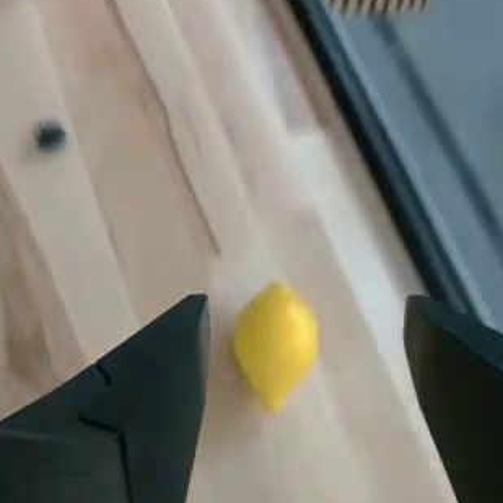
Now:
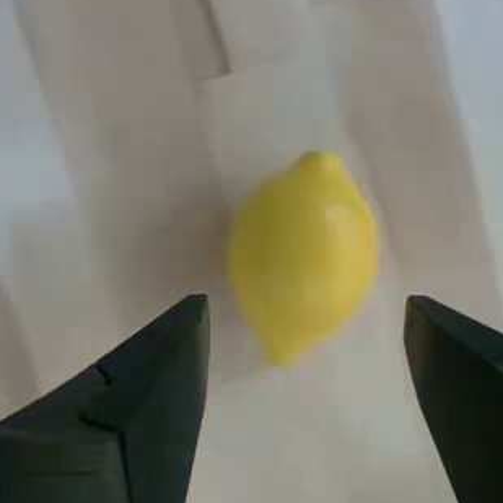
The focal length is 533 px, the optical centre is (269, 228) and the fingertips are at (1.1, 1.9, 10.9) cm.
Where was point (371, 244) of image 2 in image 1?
[313, 331]
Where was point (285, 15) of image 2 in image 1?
[245, 223]
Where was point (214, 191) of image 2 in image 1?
[219, 317]
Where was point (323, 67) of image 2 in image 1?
[268, 249]
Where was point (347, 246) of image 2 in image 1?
[305, 326]
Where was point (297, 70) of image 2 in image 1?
[254, 251]
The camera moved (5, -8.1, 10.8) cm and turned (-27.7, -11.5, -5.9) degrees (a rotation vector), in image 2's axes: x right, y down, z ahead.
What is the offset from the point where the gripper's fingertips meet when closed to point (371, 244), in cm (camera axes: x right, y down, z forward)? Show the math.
Match in image 1: (313, 331)
Lens distortion: small
Without the rotation = (313, 331) rotated by (27.7, 11.5, 5.9) degrees = (431, 76)
Parallax in y = 76 - 244 = -168 px
Pixels from centre = 76 - 228 = -152 px
Depth = (focal length × move down - pixels from centre × move ahead) / parallax = (533 × (-8.1) - (-152) × 10.8) / (-168) = (-4317.3 - (-1641.6)) / (-168) = -2675.7 / (-168) = 15.9 cm
Right of the camera = (x - centre x) × depth / focal length = (371 - 269) × 15.9 / 533 = 3.0 cm
Down from the camera = (y - centre y) × depth / focal length = (244 - 228) × 15.9 / 533 = 0.5 cm
Offset = (right, down, depth) - fingertips = (3.0, 0.5, 15.9) - (1.1, 1.9, 10.9) = (1.9, -1.4, 5.0) cm
Between the fingers? no
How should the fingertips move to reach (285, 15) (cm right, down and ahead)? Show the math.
Match in image 1: (245, 223)
Lens distortion: small
Without the rotation = (245, 223) rotated by (27.7, 11.5, 5.9) degrees = (375, -57)
Parallax in x = 375 - 285 = 90 px
Pixels from centre = 375 - 269 = 106 px
Depth = (focal length × move right - pixels from centre × move ahead) / parallax = (533 × 5 - 106 × 10.8) / 90 = (2665 - 1144.8) / 90 = 1520.2 / 90 = 16.9 cm
Right of the camera = (x - centre x) × depth / focal length = (285 - 269) × 16.9 / 533 = 0.5 cm
Down from the camera = (y - centre y) × depth / focal length = (15 - 228) × 16.9 / 533 = -6.8 cm
Offset = (right, down, depth) - fingertips = (0.5, -6.8, 16.9) - (1.1, 1.9, 10.9) = (-0.6, -8.7, 6.0) cm
Between the fingers? no
